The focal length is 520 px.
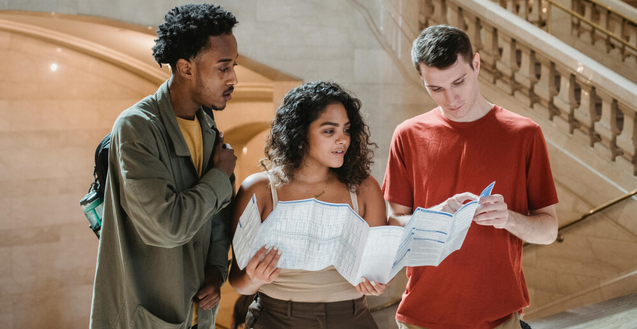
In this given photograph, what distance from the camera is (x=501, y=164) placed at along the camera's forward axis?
189 centimetres

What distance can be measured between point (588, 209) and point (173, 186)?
14.0 feet

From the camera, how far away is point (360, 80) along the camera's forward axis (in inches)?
199

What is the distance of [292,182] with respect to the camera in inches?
79.8

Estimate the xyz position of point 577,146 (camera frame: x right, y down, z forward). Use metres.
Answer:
(2.37, -0.16, 4.73)

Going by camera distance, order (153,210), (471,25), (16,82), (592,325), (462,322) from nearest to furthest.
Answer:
(153,210), (462,322), (592,325), (471,25), (16,82)

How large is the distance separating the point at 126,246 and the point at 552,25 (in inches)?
270

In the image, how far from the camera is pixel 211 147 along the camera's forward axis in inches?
72.4

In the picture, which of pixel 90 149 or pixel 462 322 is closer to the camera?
pixel 462 322

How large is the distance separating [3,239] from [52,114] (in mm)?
1727

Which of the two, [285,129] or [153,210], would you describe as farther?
[285,129]

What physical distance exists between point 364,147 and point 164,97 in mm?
830

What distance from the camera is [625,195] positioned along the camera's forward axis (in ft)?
13.6

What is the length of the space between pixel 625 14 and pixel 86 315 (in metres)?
8.44

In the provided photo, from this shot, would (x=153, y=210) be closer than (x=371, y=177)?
Yes

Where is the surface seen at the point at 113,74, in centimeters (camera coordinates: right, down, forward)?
(-288, -127, 726)

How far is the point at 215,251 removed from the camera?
190 centimetres

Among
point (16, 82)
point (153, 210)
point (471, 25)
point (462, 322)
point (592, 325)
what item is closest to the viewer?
point (153, 210)

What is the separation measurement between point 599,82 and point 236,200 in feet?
12.7

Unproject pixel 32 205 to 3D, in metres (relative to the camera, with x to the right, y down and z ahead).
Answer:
(-3.77, 0.54, 6.80)

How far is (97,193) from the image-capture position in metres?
1.74

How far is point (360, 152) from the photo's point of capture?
2123 millimetres

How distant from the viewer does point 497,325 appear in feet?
6.08
